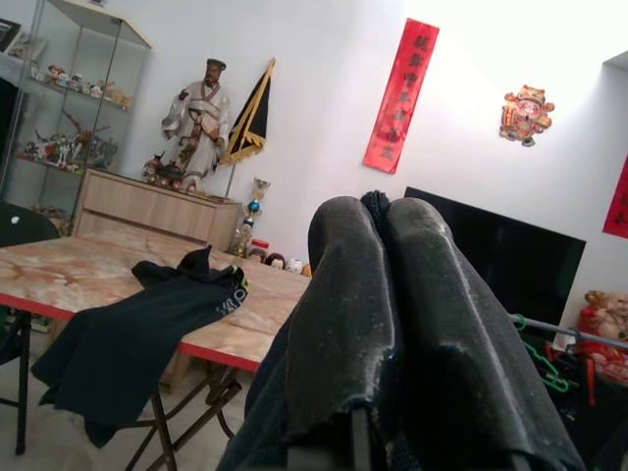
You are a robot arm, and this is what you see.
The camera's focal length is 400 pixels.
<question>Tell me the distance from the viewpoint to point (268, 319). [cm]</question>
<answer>97.0</answer>
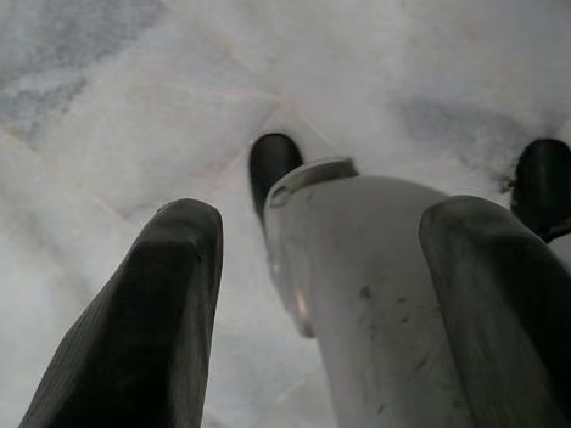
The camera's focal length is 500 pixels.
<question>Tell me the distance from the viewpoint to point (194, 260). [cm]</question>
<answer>7.2</answer>
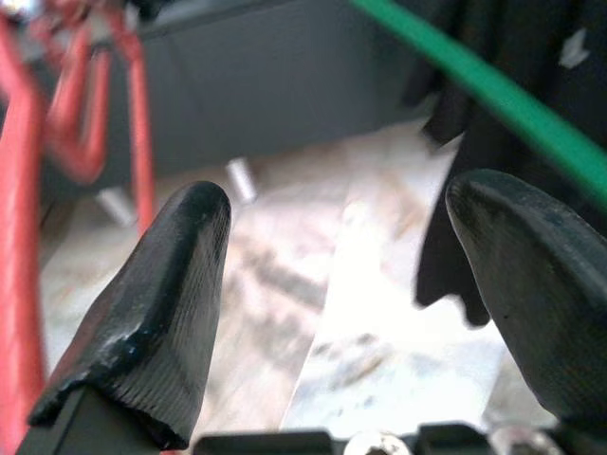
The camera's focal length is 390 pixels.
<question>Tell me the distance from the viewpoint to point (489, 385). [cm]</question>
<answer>72.3</answer>
